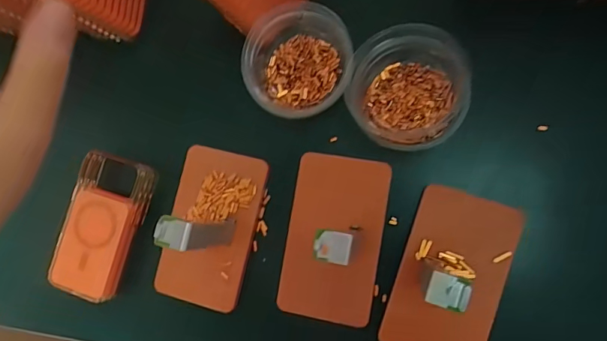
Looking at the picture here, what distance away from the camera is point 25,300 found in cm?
49.1

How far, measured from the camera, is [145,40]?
0.54 m

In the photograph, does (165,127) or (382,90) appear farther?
(165,127)

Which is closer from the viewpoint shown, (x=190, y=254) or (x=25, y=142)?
(x=25, y=142)

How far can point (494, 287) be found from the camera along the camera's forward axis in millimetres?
428

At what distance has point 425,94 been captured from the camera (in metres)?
0.44

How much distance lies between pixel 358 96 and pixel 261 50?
0.12 meters

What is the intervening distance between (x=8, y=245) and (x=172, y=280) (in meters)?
0.18

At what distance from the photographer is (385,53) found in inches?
16.85

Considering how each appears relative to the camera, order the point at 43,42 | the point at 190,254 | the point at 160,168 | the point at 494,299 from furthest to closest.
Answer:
the point at 160,168 > the point at 190,254 > the point at 494,299 > the point at 43,42

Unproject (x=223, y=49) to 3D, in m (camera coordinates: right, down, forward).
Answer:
(-0.101, -0.154, 0.561)

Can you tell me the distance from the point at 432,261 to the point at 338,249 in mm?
137

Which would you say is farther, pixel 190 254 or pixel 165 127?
pixel 165 127

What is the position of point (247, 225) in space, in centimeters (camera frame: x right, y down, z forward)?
(-6.1, 6.1, 48.5)

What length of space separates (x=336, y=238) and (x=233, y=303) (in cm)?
18.2

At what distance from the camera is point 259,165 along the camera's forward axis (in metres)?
0.49

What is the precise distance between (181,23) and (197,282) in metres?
0.32

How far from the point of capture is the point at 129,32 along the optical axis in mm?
532

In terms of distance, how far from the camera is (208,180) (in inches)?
19.50

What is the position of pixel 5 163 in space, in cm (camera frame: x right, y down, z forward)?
(-13.3, -0.3, 19.6)

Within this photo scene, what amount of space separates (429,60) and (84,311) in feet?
1.53

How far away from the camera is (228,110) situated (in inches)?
22.52

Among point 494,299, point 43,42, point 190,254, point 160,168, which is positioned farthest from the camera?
point 160,168
